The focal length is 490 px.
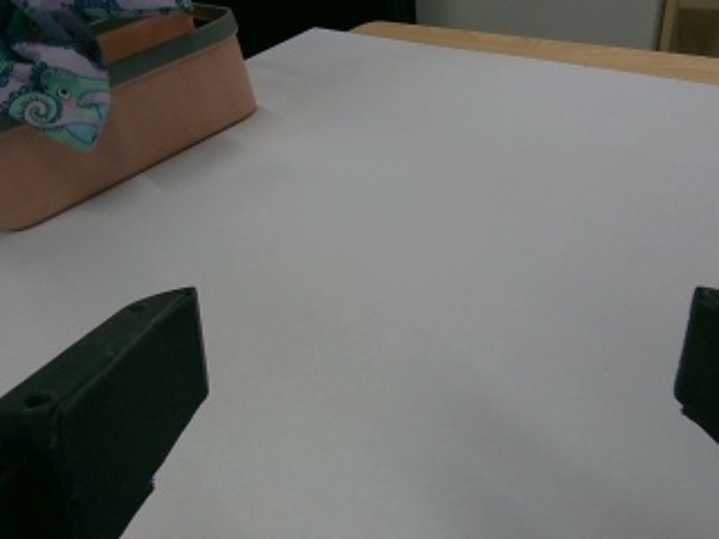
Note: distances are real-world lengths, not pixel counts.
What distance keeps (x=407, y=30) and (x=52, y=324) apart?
54.5cm

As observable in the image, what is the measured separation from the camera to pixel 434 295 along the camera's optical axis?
24.7 centimetres

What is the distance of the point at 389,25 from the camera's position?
2.207ft

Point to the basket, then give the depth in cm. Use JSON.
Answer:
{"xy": [122, 124], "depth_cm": 40.6}

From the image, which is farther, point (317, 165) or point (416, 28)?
point (416, 28)

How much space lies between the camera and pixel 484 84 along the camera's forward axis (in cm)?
41.9

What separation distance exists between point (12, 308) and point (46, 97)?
0.150 metres

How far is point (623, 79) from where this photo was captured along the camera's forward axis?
1.205 feet

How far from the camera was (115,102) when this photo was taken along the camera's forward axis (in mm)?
395

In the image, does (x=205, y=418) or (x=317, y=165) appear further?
(x=317, y=165)

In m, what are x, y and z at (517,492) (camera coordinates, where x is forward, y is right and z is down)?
(0.167, 0.056, 0.078)

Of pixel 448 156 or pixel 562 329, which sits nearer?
pixel 562 329

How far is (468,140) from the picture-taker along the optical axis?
1.163 ft

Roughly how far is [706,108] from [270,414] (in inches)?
13.23

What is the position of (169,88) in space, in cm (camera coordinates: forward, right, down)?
(41.5, -15.7, -15.0)

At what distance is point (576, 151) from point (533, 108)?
0.072m

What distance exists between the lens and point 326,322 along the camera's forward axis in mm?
252

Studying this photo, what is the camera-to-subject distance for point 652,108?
0.327 meters
